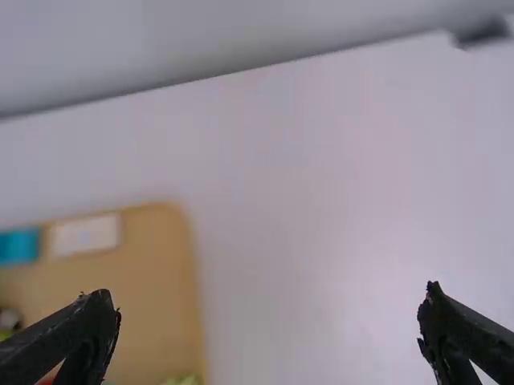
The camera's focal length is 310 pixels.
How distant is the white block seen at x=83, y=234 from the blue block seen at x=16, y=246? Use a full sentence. Measured in 3D, the distance from the blue block seen at x=16, y=246 to the white block seen at x=83, y=234 is 60 millimeters.
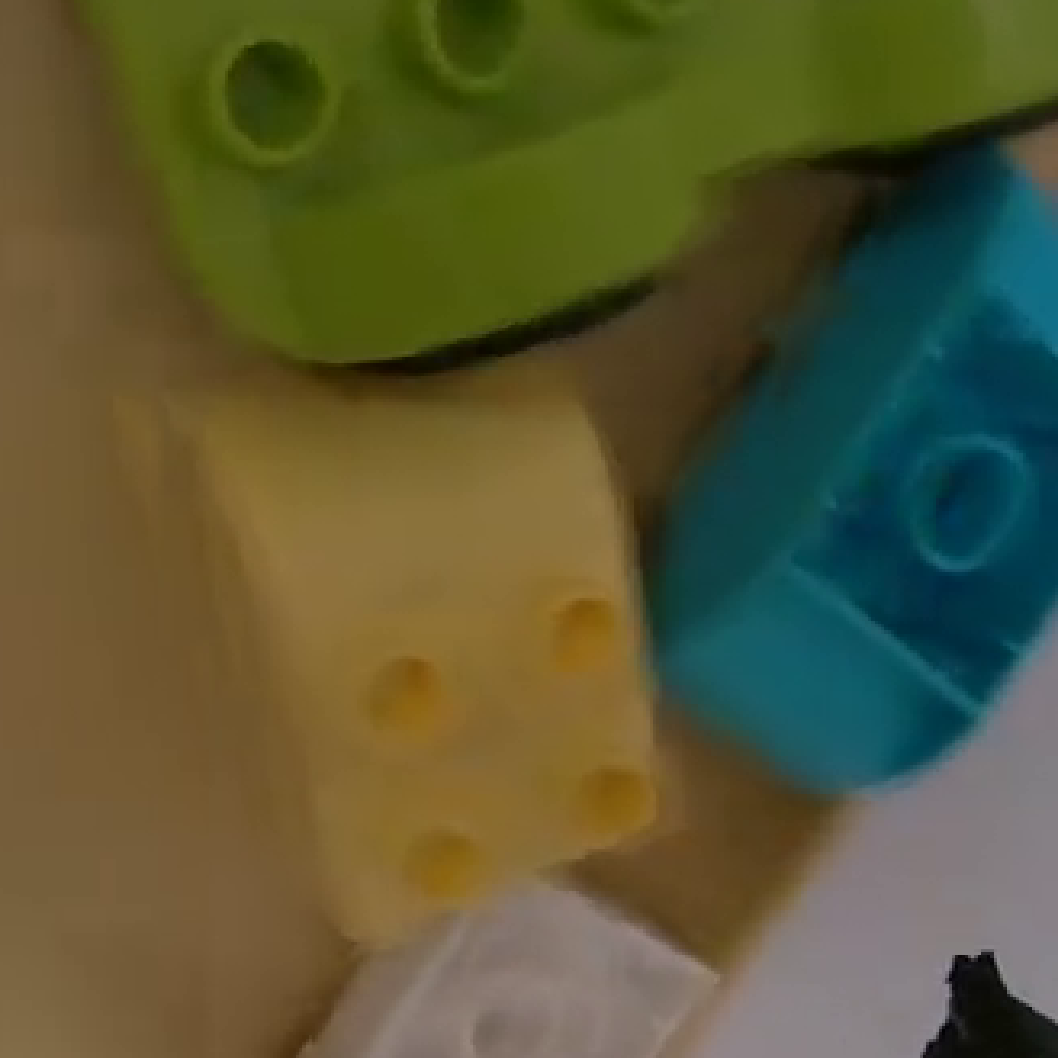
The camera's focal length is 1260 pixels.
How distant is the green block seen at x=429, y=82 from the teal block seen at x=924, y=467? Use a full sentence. Measured in 3D, the distance from the teal block seen at x=924, y=467 to the green block seen at x=429, y=82 is 58 millimeters.
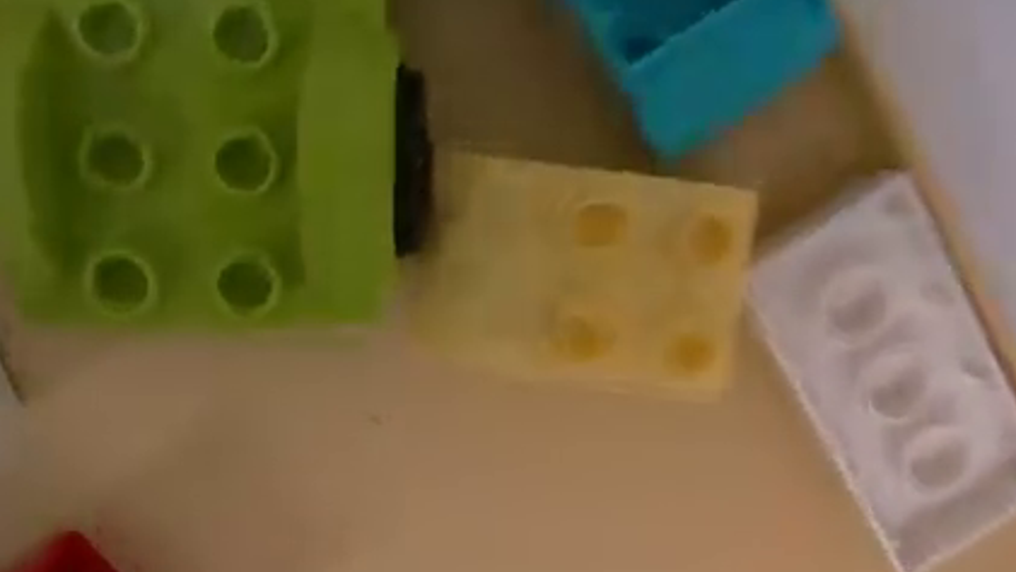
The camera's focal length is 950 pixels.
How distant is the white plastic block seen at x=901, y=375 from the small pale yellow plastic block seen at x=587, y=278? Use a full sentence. Measured in 3D, the distance from the small pale yellow plastic block seen at x=587, y=278 to the white plastic block seen at x=901, y=375 is 58 millimeters.
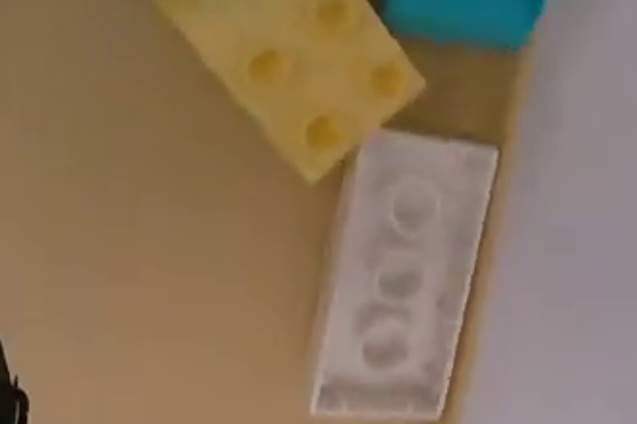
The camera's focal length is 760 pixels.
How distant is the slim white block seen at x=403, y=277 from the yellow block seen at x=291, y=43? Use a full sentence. Measured in 3D, the distance from the yellow block seen at x=291, y=43 to the slim white block seen at x=403, y=277 is 60 millimeters.
